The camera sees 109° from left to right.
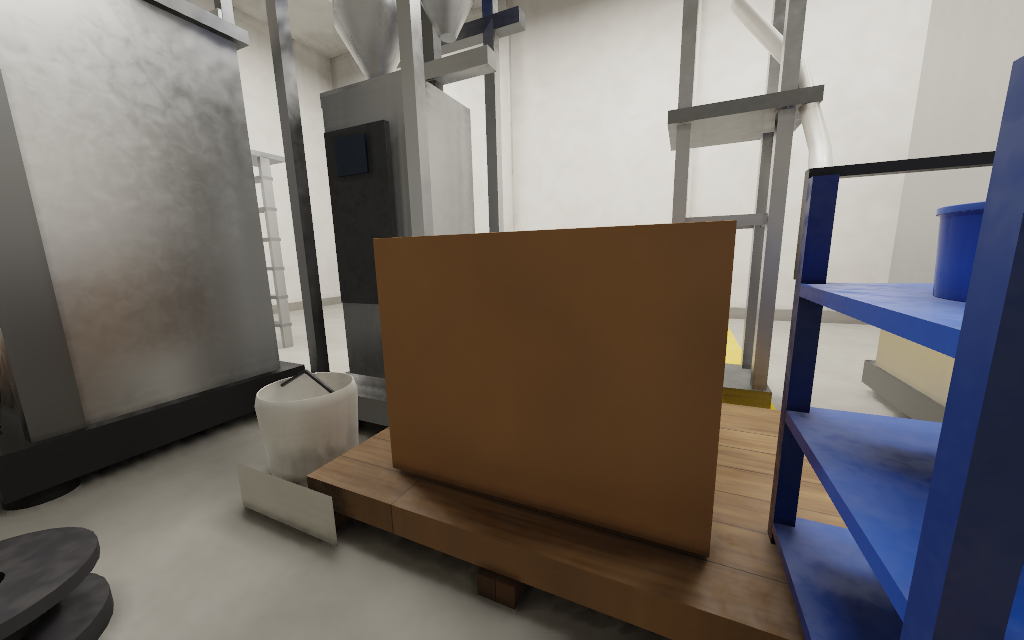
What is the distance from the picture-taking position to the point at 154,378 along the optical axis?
1556 mm

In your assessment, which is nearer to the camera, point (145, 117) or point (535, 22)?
point (145, 117)

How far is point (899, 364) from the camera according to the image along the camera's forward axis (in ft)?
5.856

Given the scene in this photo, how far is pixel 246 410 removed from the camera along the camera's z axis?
1840 mm

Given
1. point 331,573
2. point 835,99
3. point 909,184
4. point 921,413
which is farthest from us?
point 835,99

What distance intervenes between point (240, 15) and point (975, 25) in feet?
23.769

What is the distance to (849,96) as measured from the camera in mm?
3683

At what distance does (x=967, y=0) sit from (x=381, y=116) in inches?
95.31

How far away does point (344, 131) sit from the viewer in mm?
1629

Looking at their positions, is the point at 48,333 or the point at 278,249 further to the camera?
the point at 278,249

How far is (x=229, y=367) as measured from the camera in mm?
1814

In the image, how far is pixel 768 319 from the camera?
1.728m

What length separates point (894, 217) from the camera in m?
3.695

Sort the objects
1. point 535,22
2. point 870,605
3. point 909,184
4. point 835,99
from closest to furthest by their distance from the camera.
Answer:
point 870,605 < point 909,184 < point 835,99 < point 535,22

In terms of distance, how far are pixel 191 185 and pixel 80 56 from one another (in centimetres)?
48.5

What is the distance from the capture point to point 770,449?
4.068 ft

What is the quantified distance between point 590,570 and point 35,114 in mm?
2197

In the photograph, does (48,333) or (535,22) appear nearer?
(48,333)

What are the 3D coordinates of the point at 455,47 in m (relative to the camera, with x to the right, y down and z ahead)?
(-0.305, -1.469, 1.986)

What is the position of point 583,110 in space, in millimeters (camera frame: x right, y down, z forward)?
(921, -2698, 4744)

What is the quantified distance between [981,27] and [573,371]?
210.9 cm

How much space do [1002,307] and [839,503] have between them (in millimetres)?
372

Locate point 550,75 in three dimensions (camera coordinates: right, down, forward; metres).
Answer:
(0.506, -3.213, 4.840)
